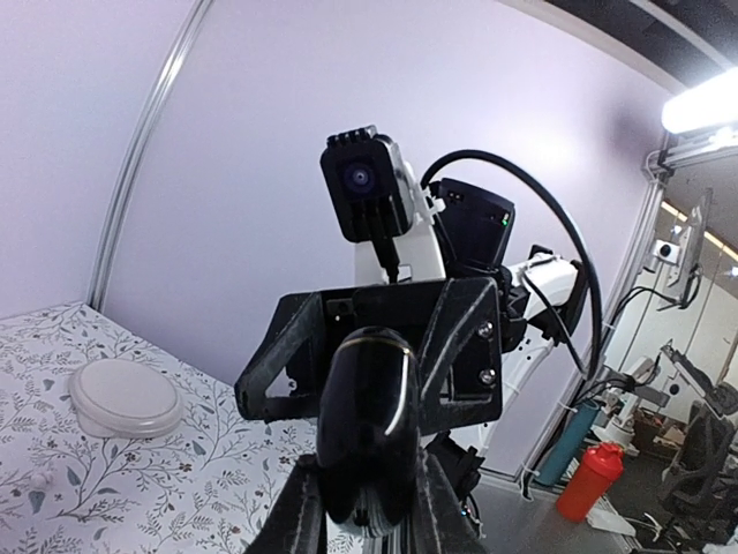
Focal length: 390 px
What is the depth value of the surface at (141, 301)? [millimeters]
About 758 millimeters from the camera.

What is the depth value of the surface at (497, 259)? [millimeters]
About 261 millimeters from the camera.

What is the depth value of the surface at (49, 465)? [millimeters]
About 312 millimeters from the camera.

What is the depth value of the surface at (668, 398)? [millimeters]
About 641 millimeters from the camera.

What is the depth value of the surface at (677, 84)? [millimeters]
About 1725 millimeters from the camera.

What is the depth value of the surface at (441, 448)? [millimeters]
About 490 millimeters from the camera.

